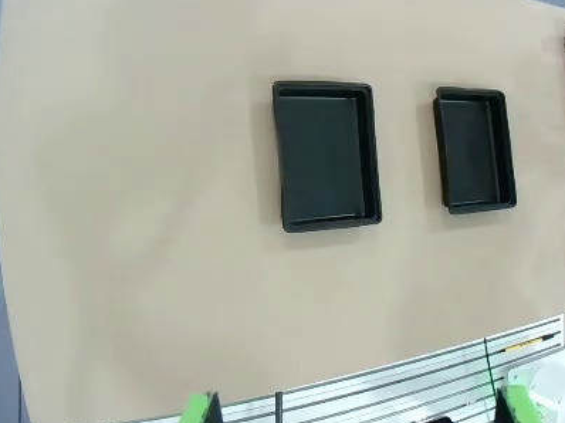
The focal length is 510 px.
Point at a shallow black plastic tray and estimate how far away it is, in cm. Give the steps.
Location: (470, 115)
Edge pixels: (467, 90), (481, 210)
Apparent size = sqrt((481 - 467)**2 + (210 - 90)**2) = 121 px
Actual size ~ 18.8 cm
Distance = focal length * actual size / apparent size = 510 * 18.8 / 121 = 79.2 cm
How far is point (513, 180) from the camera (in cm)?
79.6
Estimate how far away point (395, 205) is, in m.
0.723
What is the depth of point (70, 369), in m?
0.523
